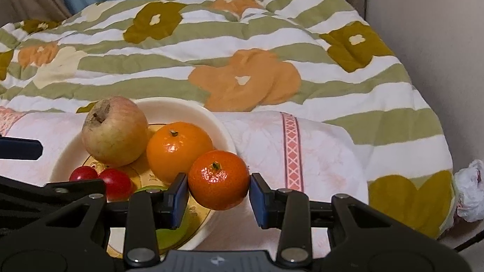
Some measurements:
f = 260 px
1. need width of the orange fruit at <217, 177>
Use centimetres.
approx. 3.2 cm
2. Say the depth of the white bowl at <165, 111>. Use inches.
approx. 11.6 in
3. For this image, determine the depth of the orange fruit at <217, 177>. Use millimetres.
approx. 129 mm
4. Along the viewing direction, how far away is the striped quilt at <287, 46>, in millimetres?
approx. 676 mm
